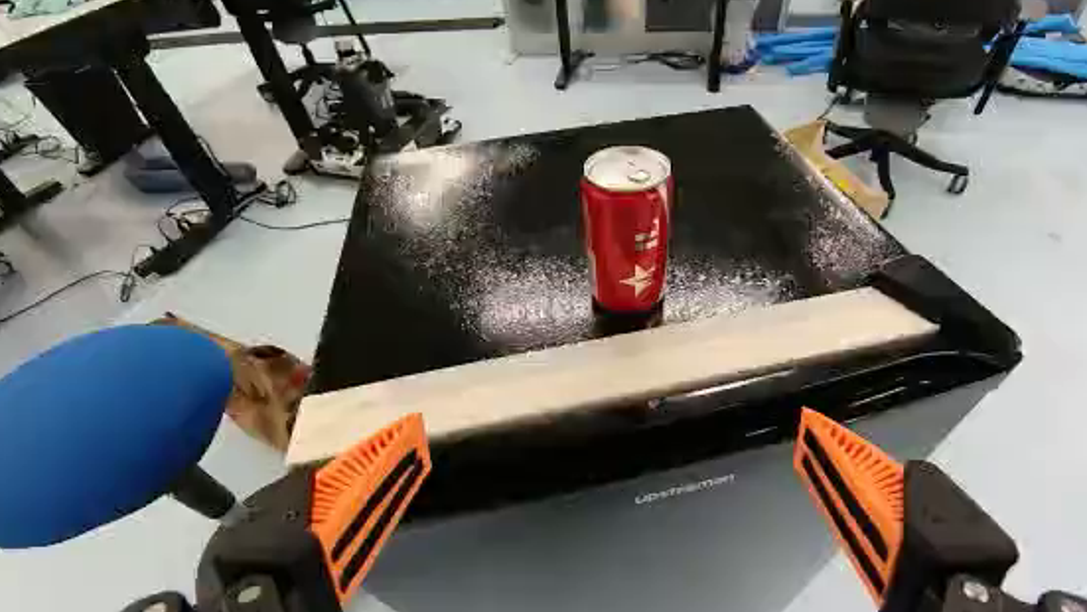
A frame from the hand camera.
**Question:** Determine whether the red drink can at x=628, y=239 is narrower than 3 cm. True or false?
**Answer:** false

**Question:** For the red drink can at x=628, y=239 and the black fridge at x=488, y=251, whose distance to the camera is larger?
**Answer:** the black fridge

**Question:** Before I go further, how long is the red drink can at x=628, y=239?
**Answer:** around 11.6 cm

